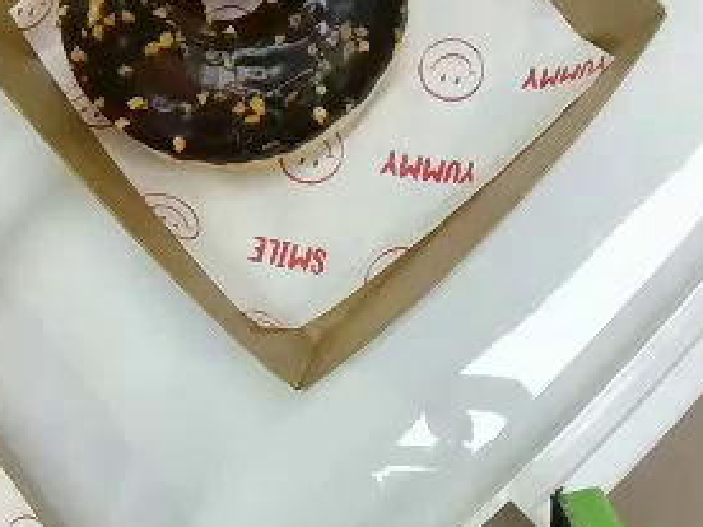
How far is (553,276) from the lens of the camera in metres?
0.24

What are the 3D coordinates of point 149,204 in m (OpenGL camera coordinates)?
(-0.056, 0.016, -0.252)

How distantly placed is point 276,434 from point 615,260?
10.2 cm

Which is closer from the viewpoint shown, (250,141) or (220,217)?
(250,141)

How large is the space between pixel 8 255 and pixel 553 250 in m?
0.15

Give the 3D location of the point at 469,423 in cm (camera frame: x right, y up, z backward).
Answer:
(3.2, -4.2, -24.0)

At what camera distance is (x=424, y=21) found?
25.4 centimetres

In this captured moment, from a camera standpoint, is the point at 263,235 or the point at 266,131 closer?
the point at 266,131

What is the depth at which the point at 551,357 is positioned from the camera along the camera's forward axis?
0.24m

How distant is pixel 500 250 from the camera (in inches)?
9.68

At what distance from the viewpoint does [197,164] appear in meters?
0.25

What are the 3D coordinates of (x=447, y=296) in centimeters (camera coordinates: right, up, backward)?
(2.6, -0.9, -24.6)

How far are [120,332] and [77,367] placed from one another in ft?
0.05

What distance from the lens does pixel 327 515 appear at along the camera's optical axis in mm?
240

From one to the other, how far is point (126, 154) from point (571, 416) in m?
0.14

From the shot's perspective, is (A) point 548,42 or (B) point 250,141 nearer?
(B) point 250,141

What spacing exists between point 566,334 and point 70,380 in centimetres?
13.7

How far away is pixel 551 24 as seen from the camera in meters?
0.25

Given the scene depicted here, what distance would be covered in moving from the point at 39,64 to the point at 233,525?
0.14 meters

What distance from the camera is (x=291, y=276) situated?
9.81 inches

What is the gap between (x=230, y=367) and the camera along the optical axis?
0.812 feet
